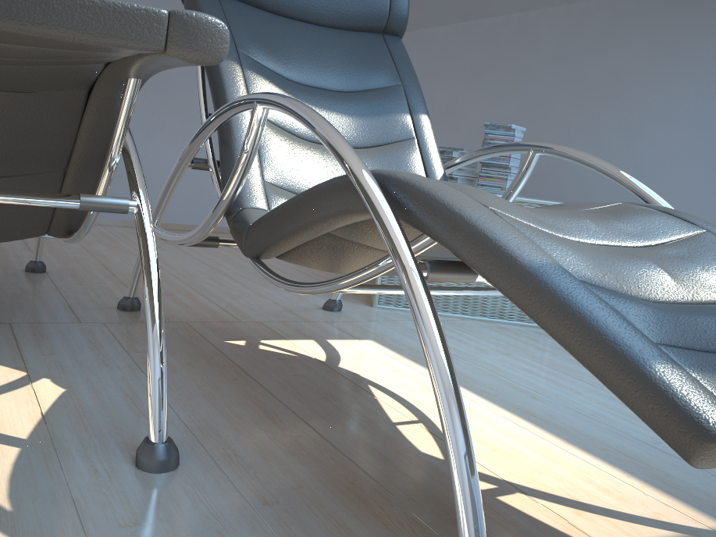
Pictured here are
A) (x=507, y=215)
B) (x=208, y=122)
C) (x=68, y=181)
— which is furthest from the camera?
(x=208, y=122)

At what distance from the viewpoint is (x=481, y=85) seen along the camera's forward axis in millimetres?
4126

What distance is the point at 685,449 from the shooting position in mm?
673

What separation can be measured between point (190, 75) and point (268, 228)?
3228mm

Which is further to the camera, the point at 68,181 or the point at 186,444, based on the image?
the point at 68,181

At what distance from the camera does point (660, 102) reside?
10.2ft

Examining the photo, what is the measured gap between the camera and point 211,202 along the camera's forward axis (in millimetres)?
4540

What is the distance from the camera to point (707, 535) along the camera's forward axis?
3.95 ft

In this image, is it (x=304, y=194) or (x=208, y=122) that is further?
(x=208, y=122)

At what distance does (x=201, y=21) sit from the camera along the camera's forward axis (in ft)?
2.45

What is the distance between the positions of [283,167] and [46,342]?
0.77m

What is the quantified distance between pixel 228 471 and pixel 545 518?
55 centimetres

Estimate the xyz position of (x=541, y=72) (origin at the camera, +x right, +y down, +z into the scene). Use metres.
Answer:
(0.98, -1.05, 3.72)

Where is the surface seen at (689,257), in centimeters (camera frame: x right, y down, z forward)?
(54, -2, 114)

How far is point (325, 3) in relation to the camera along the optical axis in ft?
6.92

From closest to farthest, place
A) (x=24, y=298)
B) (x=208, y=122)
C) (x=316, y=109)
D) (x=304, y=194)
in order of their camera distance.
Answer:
(x=304, y=194) < (x=208, y=122) < (x=316, y=109) < (x=24, y=298)

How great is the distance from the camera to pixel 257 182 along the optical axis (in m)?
1.65

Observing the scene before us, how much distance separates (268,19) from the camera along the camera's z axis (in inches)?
79.0

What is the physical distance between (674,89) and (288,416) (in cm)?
246

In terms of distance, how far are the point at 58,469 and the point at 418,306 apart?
67 cm

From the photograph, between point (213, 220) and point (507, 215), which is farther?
point (213, 220)

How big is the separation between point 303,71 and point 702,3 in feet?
6.48

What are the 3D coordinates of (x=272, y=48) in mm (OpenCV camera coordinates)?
(-239, -611, 1930)
